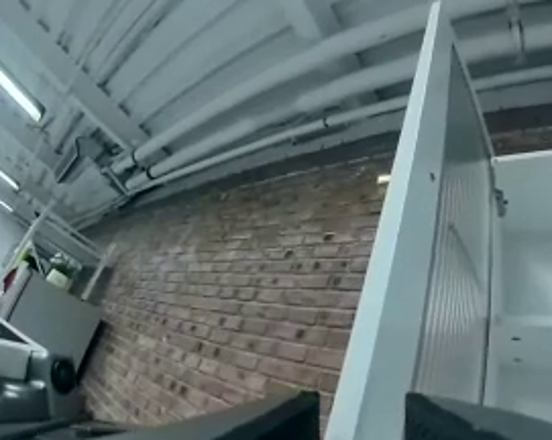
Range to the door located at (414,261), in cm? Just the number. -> 13.4
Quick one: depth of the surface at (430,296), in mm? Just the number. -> 139
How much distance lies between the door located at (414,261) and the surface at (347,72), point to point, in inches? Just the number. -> 55.1
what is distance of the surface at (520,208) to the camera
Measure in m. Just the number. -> 0.489
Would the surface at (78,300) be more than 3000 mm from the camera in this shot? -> Nope
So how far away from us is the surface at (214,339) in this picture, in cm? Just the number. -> 109.6
